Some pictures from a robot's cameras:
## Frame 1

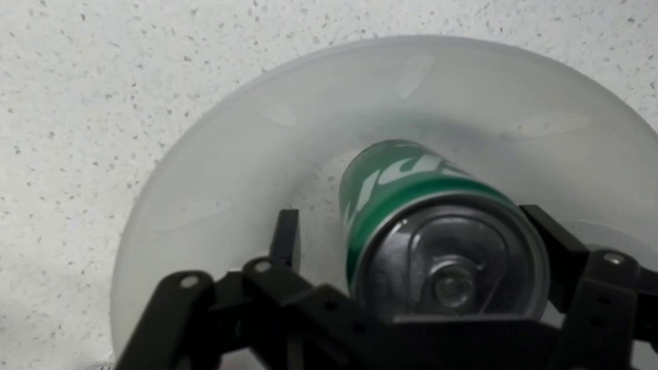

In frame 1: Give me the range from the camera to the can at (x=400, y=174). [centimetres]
The image puts the can at (x=400, y=174) at a depth of 14.9 centimetres.
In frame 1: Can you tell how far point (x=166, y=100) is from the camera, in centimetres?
By my estimate, point (x=166, y=100) is 21.5 centimetres from the camera.
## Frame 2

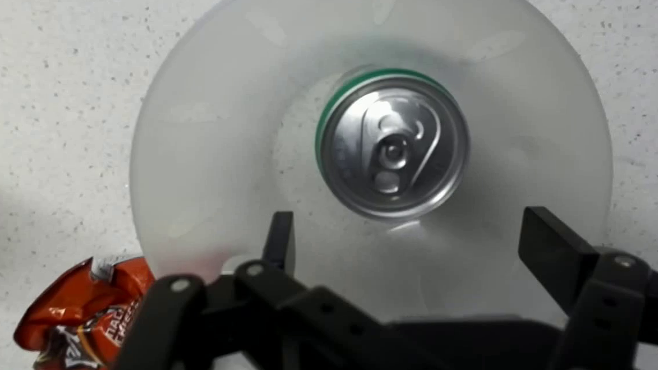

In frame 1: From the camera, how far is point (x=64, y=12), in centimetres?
The camera sees point (x=64, y=12) at a depth of 20.4 centimetres.
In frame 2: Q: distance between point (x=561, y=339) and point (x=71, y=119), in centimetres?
Point (x=71, y=119) lies at a distance from point (x=561, y=339) of about 28.3 centimetres.
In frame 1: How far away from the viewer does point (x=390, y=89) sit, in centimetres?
The distance between the lens and point (x=390, y=89) is 21.1 centimetres.
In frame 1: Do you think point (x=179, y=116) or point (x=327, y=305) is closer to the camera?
Of the two, point (x=179, y=116) and point (x=327, y=305), the one nearest the camera is point (x=327, y=305).
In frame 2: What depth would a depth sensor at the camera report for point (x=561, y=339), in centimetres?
Point (x=561, y=339) sits 8.1 centimetres from the camera.
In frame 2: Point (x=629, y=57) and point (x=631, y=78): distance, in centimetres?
Going straight from point (x=629, y=57) to point (x=631, y=78) covers 1.2 centimetres.
